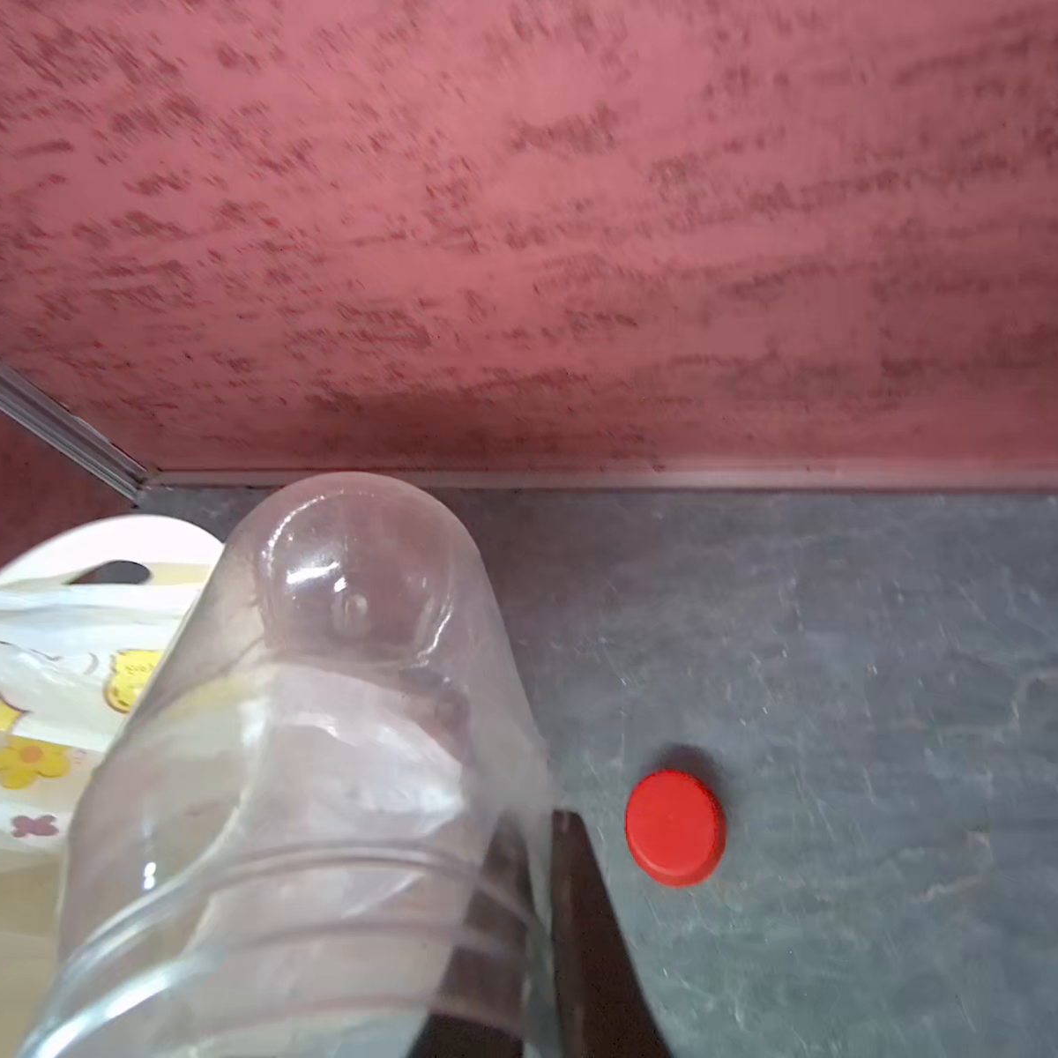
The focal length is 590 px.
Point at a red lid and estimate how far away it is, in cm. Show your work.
Pixel: (676, 828)
Edges: (626, 828), (725, 828)
Apparent size = 725 - 626 = 99 px
Physical size ≈ 6.7 cm
Distance from the camera = focal length * physical size / apparent size = 590 * 6.7 / 99 = 39.9 cm
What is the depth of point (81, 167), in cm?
43.7
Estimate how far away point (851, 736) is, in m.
0.435
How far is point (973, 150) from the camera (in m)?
0.317
